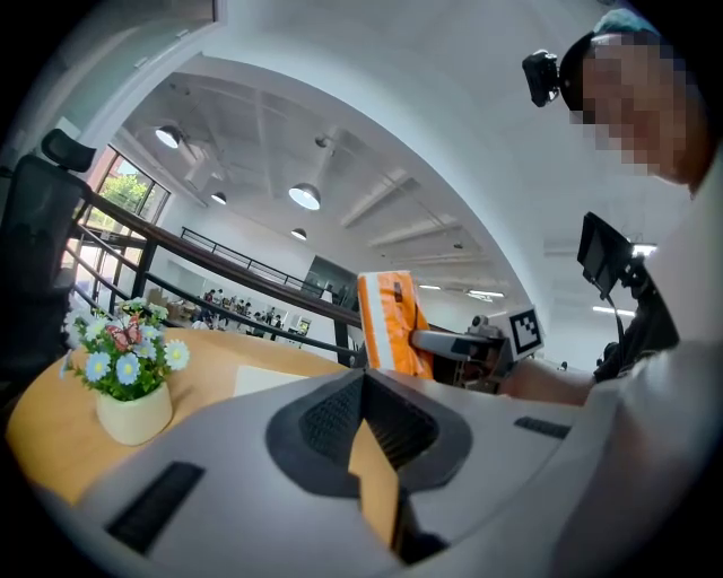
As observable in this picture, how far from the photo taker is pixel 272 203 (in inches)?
189.76

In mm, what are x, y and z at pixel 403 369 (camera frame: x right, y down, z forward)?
(51, 102, 192)

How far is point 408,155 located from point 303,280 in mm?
5150

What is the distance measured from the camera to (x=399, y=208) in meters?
3.749

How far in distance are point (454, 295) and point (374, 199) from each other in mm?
4084

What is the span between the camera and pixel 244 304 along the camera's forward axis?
5223 millimetres

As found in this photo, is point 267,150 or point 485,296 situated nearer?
point 267,150

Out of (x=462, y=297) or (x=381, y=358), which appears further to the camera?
(x=462, y=297)

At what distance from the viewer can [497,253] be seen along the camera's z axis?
1.414m

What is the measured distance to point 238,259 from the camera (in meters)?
4.639

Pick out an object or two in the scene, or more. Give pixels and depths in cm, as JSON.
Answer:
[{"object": "packet", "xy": [386, 320], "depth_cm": 20.9}, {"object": "container", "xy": [269, 381], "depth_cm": 25.5}]

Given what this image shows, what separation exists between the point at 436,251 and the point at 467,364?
4.943 meters

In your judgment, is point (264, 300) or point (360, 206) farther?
point (264, 300)

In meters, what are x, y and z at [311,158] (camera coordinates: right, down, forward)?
(-1.032, -2.620, 2.929)

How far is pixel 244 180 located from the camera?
4.043 meters

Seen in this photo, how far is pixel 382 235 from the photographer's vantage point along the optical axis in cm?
528.2

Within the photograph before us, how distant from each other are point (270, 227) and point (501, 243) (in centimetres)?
578.3

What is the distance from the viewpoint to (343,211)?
4808 millimetres
